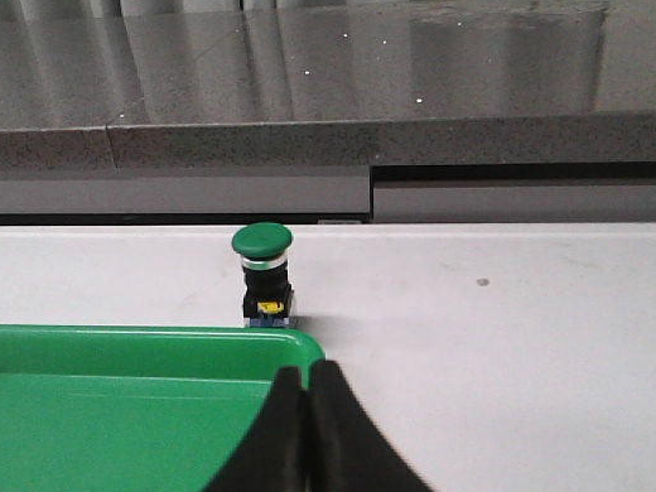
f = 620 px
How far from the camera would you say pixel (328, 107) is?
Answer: 54.2 centimeters
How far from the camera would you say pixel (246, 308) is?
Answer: 39.6 centimeters
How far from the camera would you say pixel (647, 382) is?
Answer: 37.0 centimeters
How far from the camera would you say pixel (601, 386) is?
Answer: 36.9 centimeters
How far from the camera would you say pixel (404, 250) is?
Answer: 51.5 centimeters
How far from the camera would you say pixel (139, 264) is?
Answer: 51.8 centimeters
